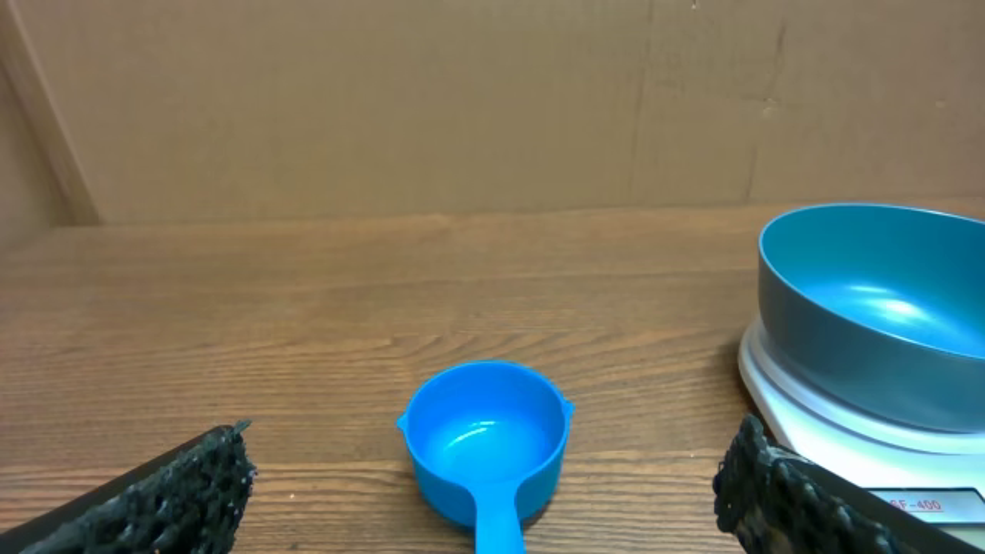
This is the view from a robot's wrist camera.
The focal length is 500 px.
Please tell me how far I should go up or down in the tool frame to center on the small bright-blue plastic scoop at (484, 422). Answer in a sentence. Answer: It's 14.3 cm down in the gripper's frame.
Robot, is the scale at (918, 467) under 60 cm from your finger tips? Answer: Yes.
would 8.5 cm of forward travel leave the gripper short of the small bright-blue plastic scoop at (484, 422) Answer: Yes.
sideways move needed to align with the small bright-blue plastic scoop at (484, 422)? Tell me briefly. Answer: Around 0.6 cm to the left.
